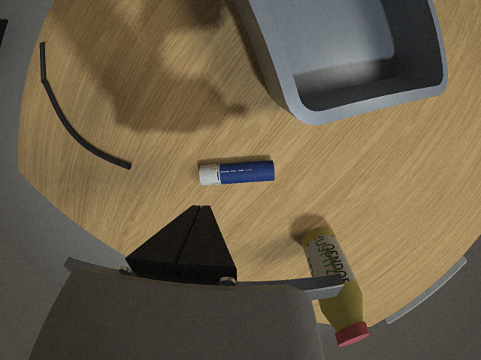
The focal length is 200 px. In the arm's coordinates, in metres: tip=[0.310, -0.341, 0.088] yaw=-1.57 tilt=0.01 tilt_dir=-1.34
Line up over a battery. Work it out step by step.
Battery: pixel (237, 172)
Spot straight below the gripper: (217, 152)
Offset right in the picture ≈ 0.018 m
Offset up in the picture ≈ -0.012 m
Picture right, in the arm's axes = (cos(yaw), sin(yaw)) = (cos(-1.57), sin(-1.57)) = (0.001, -1.000)
Picture up, in the arm's axes = (-sin(yaw), cos(yaw)) = (1.000, 0.001)
Move = offset right * picture right + offset up * picture up = 0.018 * (0.001, -1.000) + (-0.012) * (1.000, 0.001) = (-0.012, -0.018) m
New position = tip + move = (0.310, -0.341) + (-0.012, -0.018) = (0.298, -0.359) m
Distance to move = sqrt((-0.012)^2 + (-0.018)^2) = 0.022 m
Lined up already (within 0.02 m)? 0.022 >= 0.02, so no
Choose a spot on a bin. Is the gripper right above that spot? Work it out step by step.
Bin: pixel (346, 54)
Spot straight below the gripper: (217, 152)
Offset right in the picture ≈ 0.112 m
Offset up in the picture ≈ 0.095 m
Picture right, in the arm's axes = (cos(yaw), sin(yaw)) = (cos(-1.57), sin(-1.57)) = (0.001, -1.000)
Picture up, in the arm's axes = (-sin(yaw), cos(yaw)) = (1.000, 0.001)
Move = offset right * picture right + offset up * picture up = 0.112 * (0.001, -1.000) + 0.095 * (1.000, 0.001) = (0.095, -0.112) m
New position = tip + move = (0.310, -0.341) + (0.095, -0.112) = (0.405, -0.453) m
Distance to move = sqrt(0.095^2 + (-0.112)^2) = 0.147 m
Lined up (within 0.02 m)? 0.147 >= 0.02, so no
